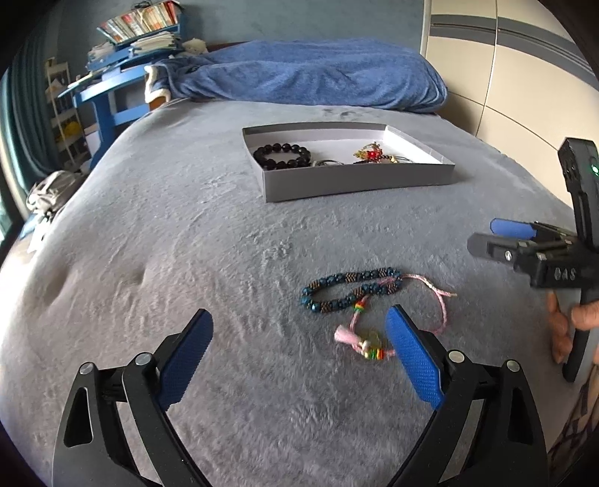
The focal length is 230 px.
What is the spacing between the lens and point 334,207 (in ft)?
0.771

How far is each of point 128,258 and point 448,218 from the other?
0.348 meters

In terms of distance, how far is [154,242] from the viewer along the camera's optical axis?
0.187 m

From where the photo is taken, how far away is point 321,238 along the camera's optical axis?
0.200 meters

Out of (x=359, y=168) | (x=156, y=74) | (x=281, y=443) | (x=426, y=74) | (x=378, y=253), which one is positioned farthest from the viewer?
(x=426, y=74)

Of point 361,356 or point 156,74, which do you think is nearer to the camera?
point 361,356

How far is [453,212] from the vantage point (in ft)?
0.816

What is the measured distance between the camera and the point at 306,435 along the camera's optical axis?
0.089m

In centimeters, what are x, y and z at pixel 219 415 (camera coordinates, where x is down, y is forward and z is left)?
(9.0, 9.4, 4.3)

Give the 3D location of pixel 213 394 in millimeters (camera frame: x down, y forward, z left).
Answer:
(82, 103, 48)

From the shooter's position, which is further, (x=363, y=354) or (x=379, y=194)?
(x=379, y=194)

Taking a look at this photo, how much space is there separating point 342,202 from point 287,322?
14.8 centimetres

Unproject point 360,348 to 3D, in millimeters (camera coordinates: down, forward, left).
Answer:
(60, 125, -36)

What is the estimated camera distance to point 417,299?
0.508ft

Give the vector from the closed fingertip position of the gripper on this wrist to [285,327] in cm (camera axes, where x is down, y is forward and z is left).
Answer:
(1.5, 0.8, 0.9)

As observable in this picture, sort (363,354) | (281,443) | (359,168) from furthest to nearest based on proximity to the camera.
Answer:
(359,168) > (363,354) > (281,443)

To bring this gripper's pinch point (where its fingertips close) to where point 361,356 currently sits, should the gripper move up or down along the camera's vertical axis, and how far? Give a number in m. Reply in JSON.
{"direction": "down", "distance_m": 0.031}

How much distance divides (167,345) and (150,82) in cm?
104.6

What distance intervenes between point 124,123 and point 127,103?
18.3cm

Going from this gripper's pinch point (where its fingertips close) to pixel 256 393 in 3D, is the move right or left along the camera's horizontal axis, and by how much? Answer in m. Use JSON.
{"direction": "left", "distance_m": 0.024}

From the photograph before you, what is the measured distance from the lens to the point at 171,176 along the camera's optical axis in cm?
27.9

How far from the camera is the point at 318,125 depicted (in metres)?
0.371

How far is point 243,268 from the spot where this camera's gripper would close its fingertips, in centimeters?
6.3

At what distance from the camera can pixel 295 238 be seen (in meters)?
0.200

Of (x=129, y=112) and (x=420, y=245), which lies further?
(x=129, y=112)

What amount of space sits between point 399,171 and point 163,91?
3.095ft

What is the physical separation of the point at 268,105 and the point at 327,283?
2.436 feet
